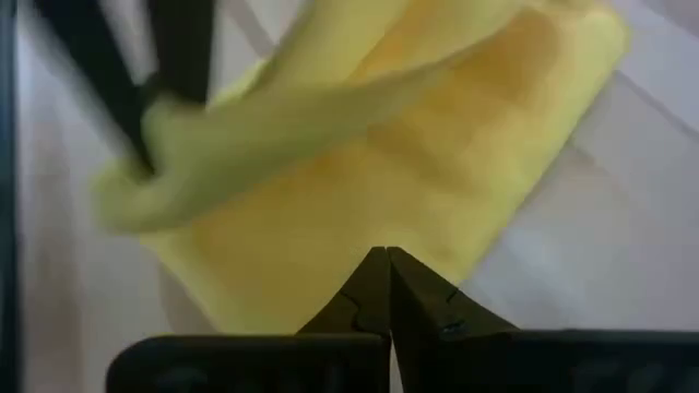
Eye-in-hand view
Looking through the camera, the point at (365,177) is about 5 in away.
From the viewpoint of this photo, the point at (487,305) is 5 in away.
The range from the camera to the point at (298,217) is 5 in.
In this photo, of the point at (289,290) and the point at (44,242), the one closer to the camera is the point at (289,290).
Measured point to point, the point at (44,242) and the point at (298,217) are 5 in apart.
The range from the camera to the point at (454,127) is 6 in.
